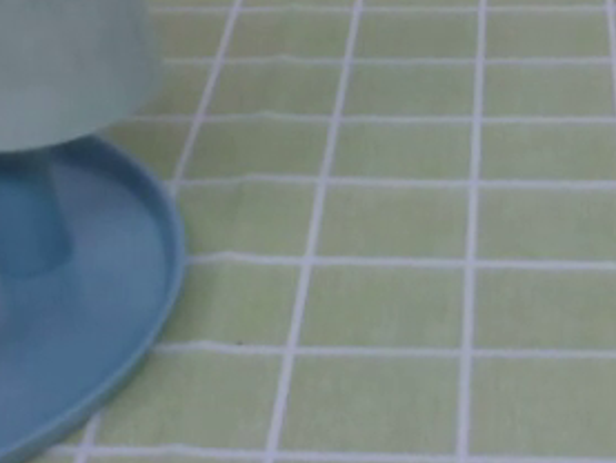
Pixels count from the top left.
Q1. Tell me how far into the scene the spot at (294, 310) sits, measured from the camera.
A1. 38.9 cm.

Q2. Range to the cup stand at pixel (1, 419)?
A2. 35.4 cm.

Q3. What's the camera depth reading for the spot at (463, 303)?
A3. 38.8 cm.

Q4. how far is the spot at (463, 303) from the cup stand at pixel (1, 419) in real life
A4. 13.3 cm.

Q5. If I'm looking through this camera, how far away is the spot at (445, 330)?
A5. 37.8 cm.

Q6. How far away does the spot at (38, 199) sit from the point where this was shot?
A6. 39.4 cm.

